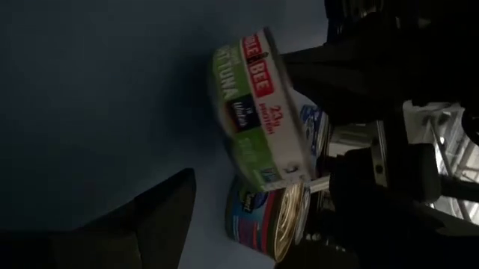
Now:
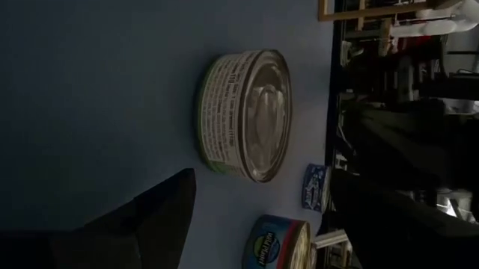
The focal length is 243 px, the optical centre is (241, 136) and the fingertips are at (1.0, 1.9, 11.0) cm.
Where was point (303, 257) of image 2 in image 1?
[295, 200]
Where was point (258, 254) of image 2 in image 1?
[243, 199]
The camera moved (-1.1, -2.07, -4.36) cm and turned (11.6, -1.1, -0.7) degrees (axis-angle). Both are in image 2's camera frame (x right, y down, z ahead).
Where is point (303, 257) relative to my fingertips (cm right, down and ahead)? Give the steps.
Match in image 1: (295, 200)
Lens distortion: small
With the camera's turn undone = (295, 200) rotated by (-11.6, 1.1, 0.7) degrees = (303, 258)
Parallax in y = 258 - 257 = 1 px, too small to triangulate
Depth ~ 24.1 cm
Right of the camera = (x - centre x) * depth / focal length = (303 - 241) * 24.1 / 243 = 6.1 cm
Down from the camera = (y - centre y) * depth / focal length = (257 - 136) * 24.1 / 243 = 12.0 cm
From the fingertips = (right, down, depth) - fingertips = (6.1, 12.0, 24.1) - (1.0, 1.9, 11.0) = (5.1, 10.1, 13.1) cm
Would the fingertips close on that exact spot? no
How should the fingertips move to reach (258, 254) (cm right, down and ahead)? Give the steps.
Match in image 1: (243, 199)
Lens distortion: small
With the camera's turn undone = (243, 199) rotated by (-11.6, 1.1, 0.7) degrees = (247, 255)
Parallax in x = 247 - 258 = -11 px
Pixels from centre = 247 - 241 = 6 px
Depth = (focal length * move right - pixels from centre * move ahead) / parallax = (243 * (-1.1) - 6 * (-4.36)) / (-11) = (-267.3 - (-26.16)) / (-11) = -241.14 / (-11) = 21.9 cm
Right of the camera = (x - centre x) * depth / focal length = (258 - 241) * 21.9 / 243 = 1.5 cm
Down from the camera = (y - centre y) * depth / focal length = (254 - 136) * 21.9 / 243 = 10.6 cm
From the fingertips = (right, down, depth) - fingertips = (1.5, 10.6, 21.9) - (1.0, 1.9, 11.0) = (0.5, 8.7, 10.9) cm
Would the fingertips close on that exact spot? no
